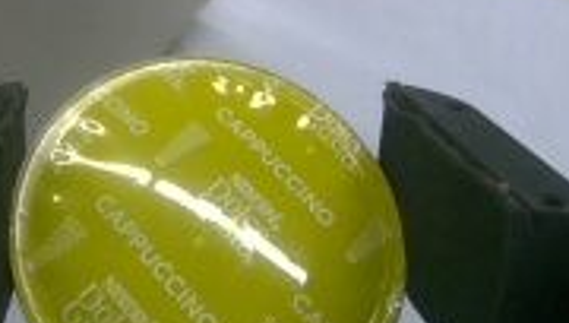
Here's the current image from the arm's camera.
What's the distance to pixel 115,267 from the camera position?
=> About 8.6 cm.
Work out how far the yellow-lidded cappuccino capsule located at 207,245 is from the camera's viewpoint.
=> It's about 8.9 cm away.
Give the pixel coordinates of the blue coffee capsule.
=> I can't spot any blue coffee capsule.
